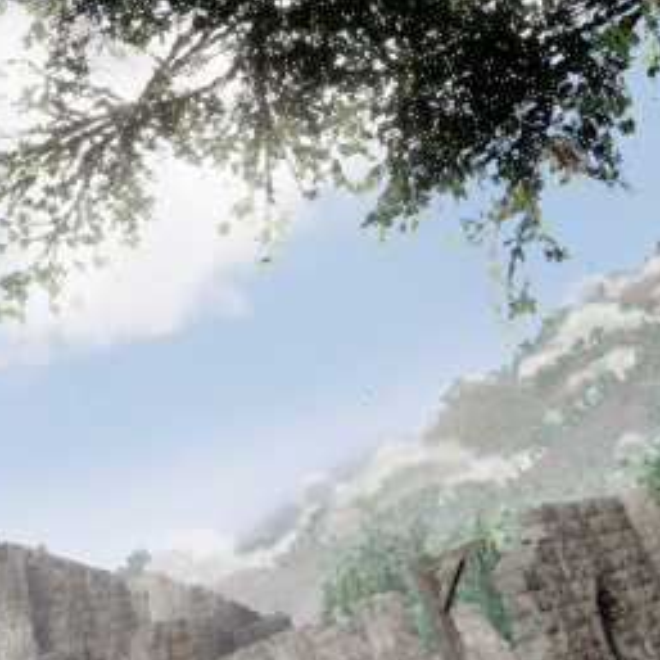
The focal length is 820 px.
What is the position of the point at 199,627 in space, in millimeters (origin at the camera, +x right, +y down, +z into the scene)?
(-6078, 12900, 36853)

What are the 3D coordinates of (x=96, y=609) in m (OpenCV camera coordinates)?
(-9.89, 11.40, 33.89)

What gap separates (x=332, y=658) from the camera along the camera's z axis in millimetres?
32353

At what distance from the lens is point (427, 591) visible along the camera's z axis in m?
14.5

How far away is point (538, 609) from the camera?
64.9 ft

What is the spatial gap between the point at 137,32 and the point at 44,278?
1.56m

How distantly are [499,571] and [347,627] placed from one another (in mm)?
13113

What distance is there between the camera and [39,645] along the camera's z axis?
3138cm

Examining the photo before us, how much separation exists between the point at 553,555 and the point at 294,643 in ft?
50.3

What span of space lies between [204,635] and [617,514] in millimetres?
19752

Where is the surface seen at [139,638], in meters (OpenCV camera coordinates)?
(-4.05, 6.26, 17.10)

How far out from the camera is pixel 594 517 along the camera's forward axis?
78.9 feet

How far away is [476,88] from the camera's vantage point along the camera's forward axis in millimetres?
4613

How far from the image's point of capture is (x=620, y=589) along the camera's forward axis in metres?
23.0

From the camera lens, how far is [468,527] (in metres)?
38.4

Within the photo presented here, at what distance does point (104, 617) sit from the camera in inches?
1339
